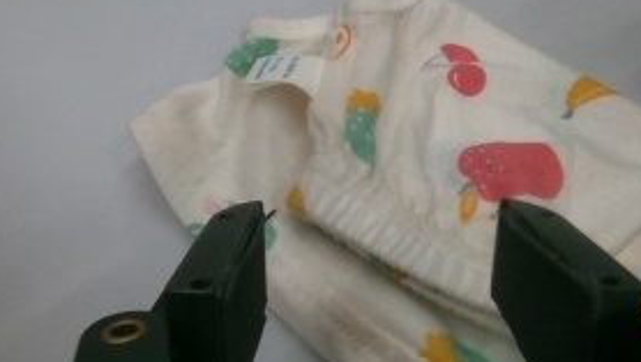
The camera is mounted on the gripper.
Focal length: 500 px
Q1. Tell me the distance between the spot at pixel column 187, row 100 and the garment seen at column 441, row 199. Report lengths in meters.
A1. 0.101

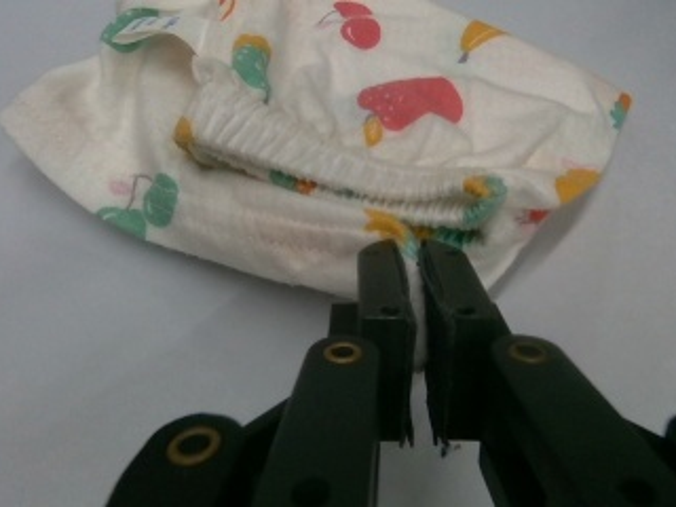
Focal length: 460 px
Q2. Tell me the distance between the spot at pixel column 222, row 233 and the spot at pixel column 178, row 258. Report lengths in meters.
A2. 0.032

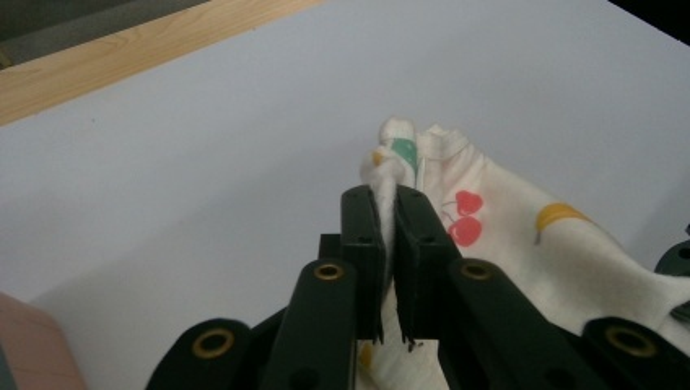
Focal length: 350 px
Q3. Tell me the distance between the garment seen at column 490, row 220 and the spot at pixel column 401, row 174. Report lengths in meters.
A3. 0.057

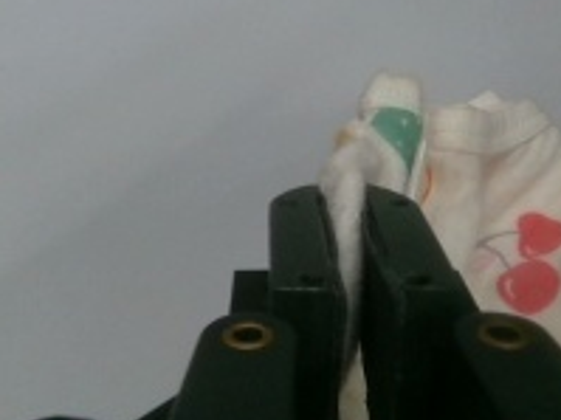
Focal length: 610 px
Q4. Tell me the distance between the spot at pixel column 35, row 38 and the spot at pixel column 272, row 339. Report lengths in meters.
A4. 0.249

